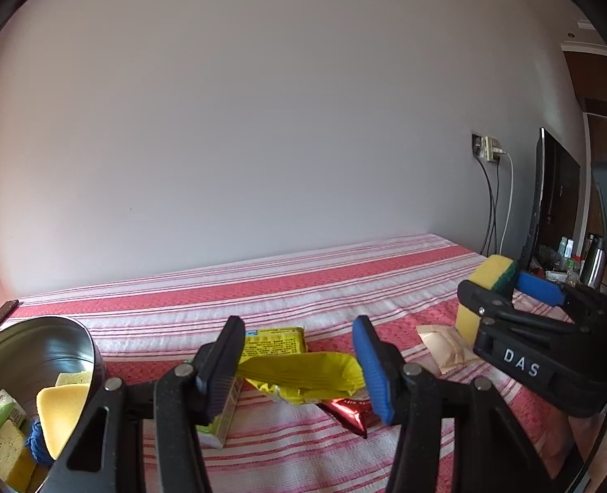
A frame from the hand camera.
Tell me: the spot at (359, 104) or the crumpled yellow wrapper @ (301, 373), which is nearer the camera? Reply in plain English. Going with the crumpled yellow wrapper @ (301, 373).
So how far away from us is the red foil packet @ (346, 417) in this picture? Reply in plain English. Somewhere near 5.8 inches.
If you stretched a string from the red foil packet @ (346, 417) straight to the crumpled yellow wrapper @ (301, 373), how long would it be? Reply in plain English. It's about 3.6 inches.
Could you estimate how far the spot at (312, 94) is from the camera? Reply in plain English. Looks like 16.8 inches.
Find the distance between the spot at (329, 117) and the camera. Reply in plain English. Roughly 17.7 inches from the viewpoint.
